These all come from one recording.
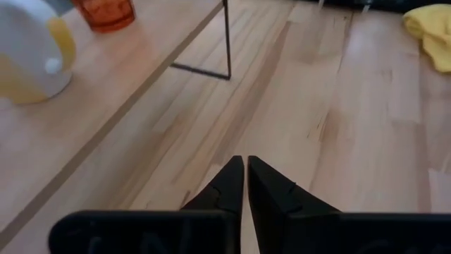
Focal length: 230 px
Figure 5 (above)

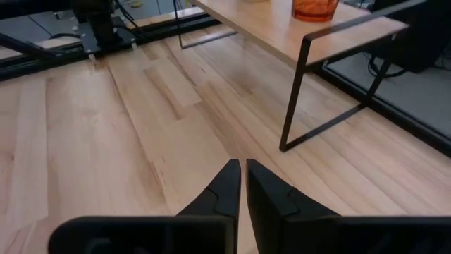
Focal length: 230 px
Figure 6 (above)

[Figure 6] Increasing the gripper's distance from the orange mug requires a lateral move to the left.
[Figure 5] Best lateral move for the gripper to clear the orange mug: right.
